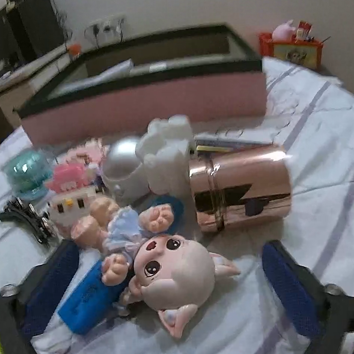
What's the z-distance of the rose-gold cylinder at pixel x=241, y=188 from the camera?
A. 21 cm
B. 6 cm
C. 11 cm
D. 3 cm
C

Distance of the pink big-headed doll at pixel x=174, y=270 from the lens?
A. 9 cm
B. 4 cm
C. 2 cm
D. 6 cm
A

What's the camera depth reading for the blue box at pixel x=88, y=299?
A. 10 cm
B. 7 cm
A

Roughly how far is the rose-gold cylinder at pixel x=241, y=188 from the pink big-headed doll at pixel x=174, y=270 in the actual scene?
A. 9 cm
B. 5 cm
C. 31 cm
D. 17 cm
B

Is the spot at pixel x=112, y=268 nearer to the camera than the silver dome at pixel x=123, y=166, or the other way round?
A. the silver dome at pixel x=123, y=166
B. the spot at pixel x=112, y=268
B

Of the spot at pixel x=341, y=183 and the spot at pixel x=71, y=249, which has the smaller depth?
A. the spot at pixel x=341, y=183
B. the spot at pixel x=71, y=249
B

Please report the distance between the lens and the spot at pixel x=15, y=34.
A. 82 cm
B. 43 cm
A

